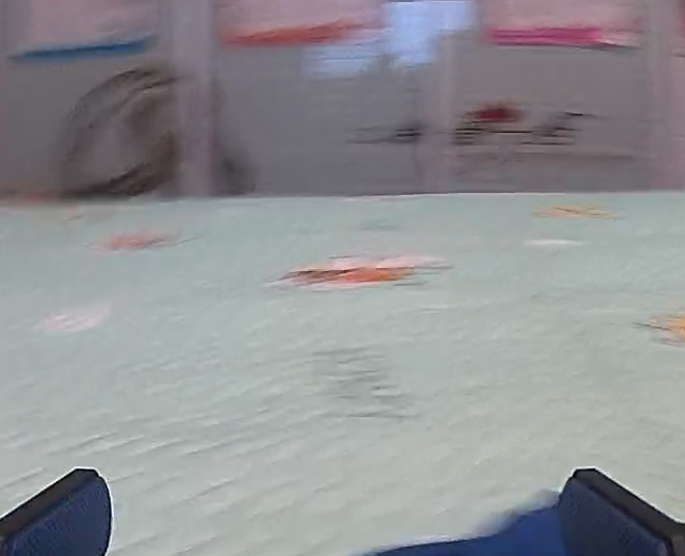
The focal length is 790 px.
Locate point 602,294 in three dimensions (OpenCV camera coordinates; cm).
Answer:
(19.7, 1.2, 57.7)

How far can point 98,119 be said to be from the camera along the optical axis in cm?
217.2

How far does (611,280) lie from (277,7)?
171.5 centimetres

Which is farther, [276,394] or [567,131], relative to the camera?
[567,131]

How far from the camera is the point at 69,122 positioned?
2172mm

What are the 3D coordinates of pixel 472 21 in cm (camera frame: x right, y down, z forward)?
(36.1, -71.2, 208.9)

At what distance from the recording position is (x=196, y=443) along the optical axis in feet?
1.118

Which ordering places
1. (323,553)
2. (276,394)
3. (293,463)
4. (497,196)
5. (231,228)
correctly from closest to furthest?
(323,553)
(293,463)
(276,394)
(231,228)
(497,196)

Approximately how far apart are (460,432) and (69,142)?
2077 mm

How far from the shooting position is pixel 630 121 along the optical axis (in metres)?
2.125

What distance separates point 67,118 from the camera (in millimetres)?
2170

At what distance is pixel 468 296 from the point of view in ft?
1.892

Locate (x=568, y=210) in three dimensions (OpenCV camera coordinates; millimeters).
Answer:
(281, -84, 951)

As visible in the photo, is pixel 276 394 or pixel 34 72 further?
pixel 34 72

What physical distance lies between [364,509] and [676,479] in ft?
0.418

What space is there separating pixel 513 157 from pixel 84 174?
1.233 m

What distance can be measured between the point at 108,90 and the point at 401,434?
2027 millimetres

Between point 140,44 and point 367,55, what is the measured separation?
2.115 ft

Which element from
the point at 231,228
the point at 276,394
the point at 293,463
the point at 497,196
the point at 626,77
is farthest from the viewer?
the point at 626,77

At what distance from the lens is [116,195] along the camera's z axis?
7.280 ft

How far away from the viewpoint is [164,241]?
815 mm

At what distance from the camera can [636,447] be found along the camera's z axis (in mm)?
324
